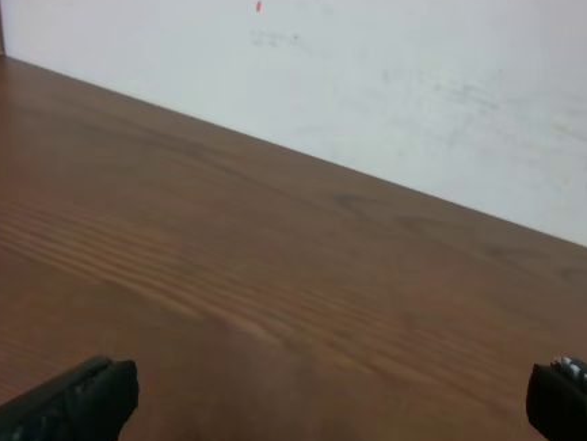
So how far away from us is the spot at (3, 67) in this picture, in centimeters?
61.1 centimeters

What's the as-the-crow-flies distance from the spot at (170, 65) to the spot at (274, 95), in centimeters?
14.3 centimeters

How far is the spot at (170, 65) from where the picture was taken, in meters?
0.594 meters

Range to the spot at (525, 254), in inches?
20.1 inches

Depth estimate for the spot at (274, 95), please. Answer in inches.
22.8 inches

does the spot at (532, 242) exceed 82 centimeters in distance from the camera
No

